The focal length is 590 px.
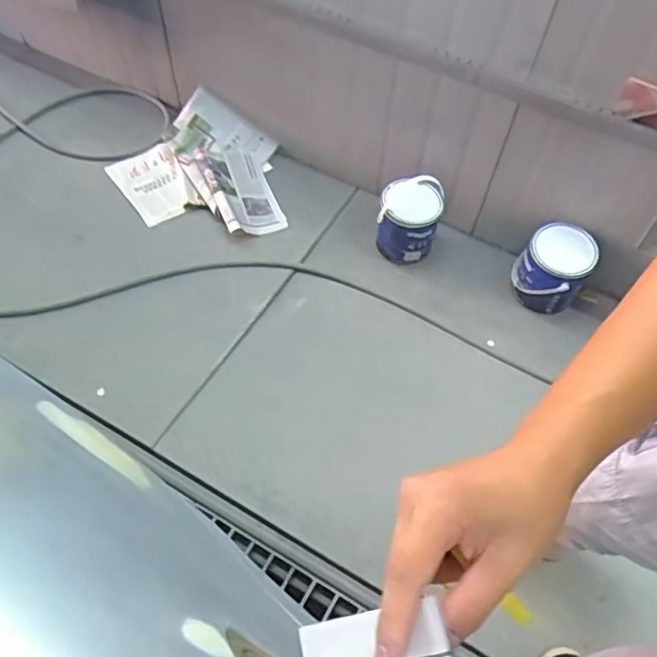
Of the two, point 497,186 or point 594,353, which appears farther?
point 497,186

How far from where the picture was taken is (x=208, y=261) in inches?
56.75

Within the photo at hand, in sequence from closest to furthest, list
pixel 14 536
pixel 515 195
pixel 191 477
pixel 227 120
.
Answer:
pixel 14 536 < pixel 191 477 < pixel 515 195 < pixel 227 120

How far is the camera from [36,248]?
1447 mm

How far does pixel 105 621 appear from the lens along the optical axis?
29.0cm

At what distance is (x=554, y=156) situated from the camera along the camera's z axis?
126.2cm

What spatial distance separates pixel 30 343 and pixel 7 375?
147mm

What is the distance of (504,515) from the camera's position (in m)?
0.314

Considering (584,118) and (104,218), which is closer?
(584,118)

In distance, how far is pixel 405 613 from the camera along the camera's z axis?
286 millimetres

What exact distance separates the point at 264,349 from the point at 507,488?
3.240 ft

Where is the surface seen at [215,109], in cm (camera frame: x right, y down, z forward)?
(-31.9, -61.5, 166.6)

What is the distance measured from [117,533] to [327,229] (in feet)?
4.178

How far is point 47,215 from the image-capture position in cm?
143.0

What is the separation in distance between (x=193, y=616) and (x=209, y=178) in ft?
4.414

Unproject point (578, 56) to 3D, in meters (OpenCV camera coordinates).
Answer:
(0.471, -0.512, 1.117)

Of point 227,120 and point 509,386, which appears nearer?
point 509,386

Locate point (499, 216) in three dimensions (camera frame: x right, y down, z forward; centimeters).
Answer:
(42.0, -27.4, 145.6)

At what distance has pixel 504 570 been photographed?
12.16 inches

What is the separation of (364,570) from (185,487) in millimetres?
372

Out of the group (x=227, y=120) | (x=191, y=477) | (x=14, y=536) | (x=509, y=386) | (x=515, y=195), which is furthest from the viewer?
(x=227, y=120)

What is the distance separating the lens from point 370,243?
155.0 cm

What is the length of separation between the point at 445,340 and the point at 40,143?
123.0 centimetres
